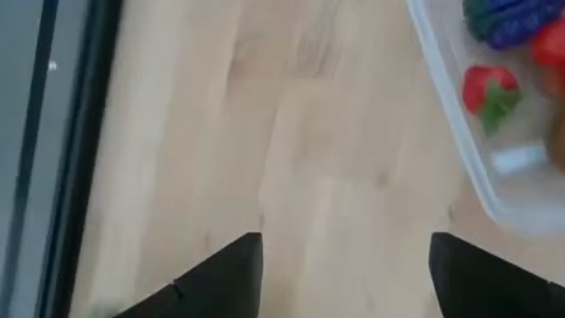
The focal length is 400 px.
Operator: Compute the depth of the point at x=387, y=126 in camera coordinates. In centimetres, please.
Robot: 27.4cm.
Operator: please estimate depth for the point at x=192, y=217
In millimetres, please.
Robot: 328mm.
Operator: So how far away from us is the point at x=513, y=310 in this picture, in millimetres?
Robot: 64mm.
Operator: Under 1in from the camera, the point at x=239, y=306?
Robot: No.
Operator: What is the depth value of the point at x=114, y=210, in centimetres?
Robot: 35.7cm.
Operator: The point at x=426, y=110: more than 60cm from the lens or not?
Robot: No.
